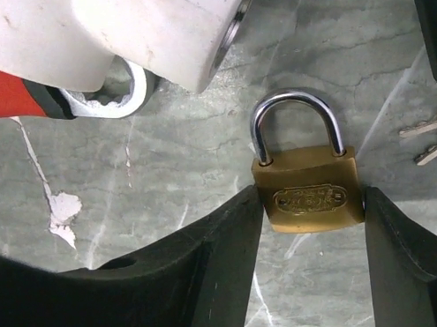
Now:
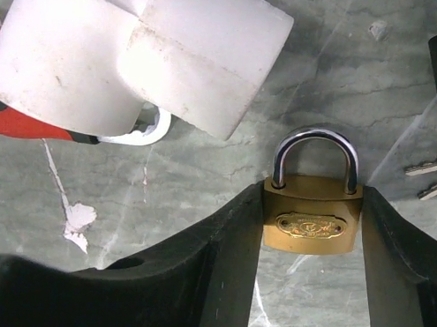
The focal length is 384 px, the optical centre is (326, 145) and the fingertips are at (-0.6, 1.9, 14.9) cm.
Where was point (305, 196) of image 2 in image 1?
[296, 168]
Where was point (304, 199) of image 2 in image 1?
[295, 171]
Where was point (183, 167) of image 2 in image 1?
[166, 144]
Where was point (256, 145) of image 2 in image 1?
[240, 115]
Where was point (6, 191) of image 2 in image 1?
out of view
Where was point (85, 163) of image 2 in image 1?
[64, 147]
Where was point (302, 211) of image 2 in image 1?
[296, 184]
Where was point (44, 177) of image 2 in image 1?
[24, 165]
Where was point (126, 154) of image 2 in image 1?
[106, 134]
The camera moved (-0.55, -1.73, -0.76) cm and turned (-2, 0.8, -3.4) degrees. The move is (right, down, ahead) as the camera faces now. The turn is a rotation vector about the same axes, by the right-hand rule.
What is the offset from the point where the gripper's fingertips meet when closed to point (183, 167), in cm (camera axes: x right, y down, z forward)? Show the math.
Same point in image 1: (166, 144)
Lens distortion: small
Corrected for the turn = (166, 144) rotated by (2, -0.8, 3.4) degrees = (160, 121)
Shift in y = 121 - 167 = -46 px
Pixels from centre = 121 - 145 = -24 px
Depth = (focal length * move down - pixels from centre * move ahead) / shift = (384 * (-1.73) - (-24) * (-0.76)) / (-46) = (-664.32 - 18.24) / (-46) = -682.56 / (-46) = 14.8 cm
Right of the camera = (x - centre x) * depth / focal length = (183 - 326) * 14.8 / 384 = -5.5 cm
Down from the camera = (y - centre y) * depth / focal length = (167 - 145) * 14.8 / 384 = 0.8 cm
Offset = (right, down, depth) - fingertips = (-5.5, 0.8, 14.8) - (-0.6, 1.9, 14.9) = (-4.9, -1.1, -0.1) cm
If I closed now, would that point be between the fingertips? maybe
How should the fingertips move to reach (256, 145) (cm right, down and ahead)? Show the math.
Same point in image 1: (240, 115)
Lens distortion: small
Corrected for the turn = (240, 115) rotated by (2, -0.8, 3.4) degrees = (236, 96)
Shift in y = 96 - 145 = -49 px
Pixels from centre = 96 - 145 = -49 px
Depth = (focal length * move down - pixels from centre * move ahead) / shift = (384 * (-1.73) - (-49) * (-0.76)) / (-49) = (-664.32 - 37.24) / (-49) = -701.56 / (-49) = 14.3 cm
Right of the camera = (x - centre x) * depth / focal length = (256 - 326) * 14.3 / 384 = -2.6 cm
Down from the camera = (y - centre y) * depth / focal length = (145 - 145) * 14.3 / 384 = 0.0 cm
Offset = (right, down, depth) - fingertips = (-2.6, 0.0, 14.3) - (-0.6, 1.9, 14.9) = (-2.0, -1.9, -0.6) cm
If I closed now, would that point be between the fingertips? maybe
